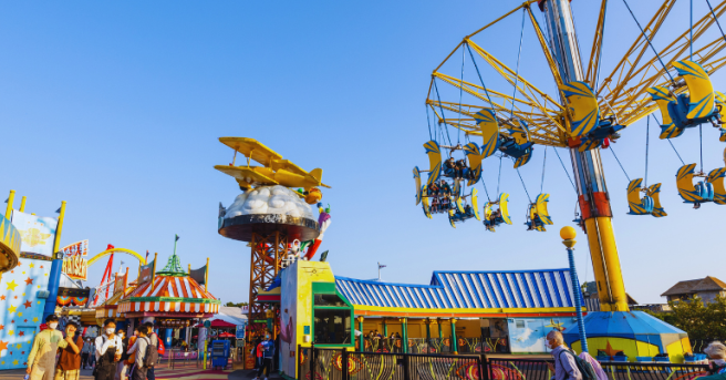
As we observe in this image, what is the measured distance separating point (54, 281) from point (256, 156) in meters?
12.7

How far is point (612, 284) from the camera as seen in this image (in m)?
17.0

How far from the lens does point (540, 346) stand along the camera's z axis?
2689 cm

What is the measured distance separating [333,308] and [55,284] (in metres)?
13.9

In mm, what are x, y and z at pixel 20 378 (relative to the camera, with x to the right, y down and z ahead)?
(-12127, 6657, 15452)

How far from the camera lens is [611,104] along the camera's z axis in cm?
1865

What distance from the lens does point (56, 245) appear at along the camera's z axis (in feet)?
67.5

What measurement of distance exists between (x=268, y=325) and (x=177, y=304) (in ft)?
27.7

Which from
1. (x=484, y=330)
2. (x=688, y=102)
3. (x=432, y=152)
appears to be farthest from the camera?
(x=484, y=330)

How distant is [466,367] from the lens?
373 inches

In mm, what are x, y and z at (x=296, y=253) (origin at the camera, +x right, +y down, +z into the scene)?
(-4046, 3733, 27349)

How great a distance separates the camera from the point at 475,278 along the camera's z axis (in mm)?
32796

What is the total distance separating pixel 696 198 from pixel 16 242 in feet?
71.6

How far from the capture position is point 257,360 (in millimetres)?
16856

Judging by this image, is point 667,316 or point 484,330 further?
point 484,330

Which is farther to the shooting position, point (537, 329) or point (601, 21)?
point (537, 329)

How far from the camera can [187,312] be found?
26990mm

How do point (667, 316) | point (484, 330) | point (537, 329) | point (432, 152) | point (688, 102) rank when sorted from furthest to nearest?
1. point (484, 330)
2. point (667, 316)
3. point (537, 329)
4. point (432, 152)
5. point (688, 102)

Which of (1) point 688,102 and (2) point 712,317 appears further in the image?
(2) point 712,317

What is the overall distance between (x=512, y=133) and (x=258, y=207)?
50.3 ft

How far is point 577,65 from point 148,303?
2445cm

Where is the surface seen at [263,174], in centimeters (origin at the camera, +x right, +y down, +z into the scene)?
(-611, -92, 2807)

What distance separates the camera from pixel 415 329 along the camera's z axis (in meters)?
38.6
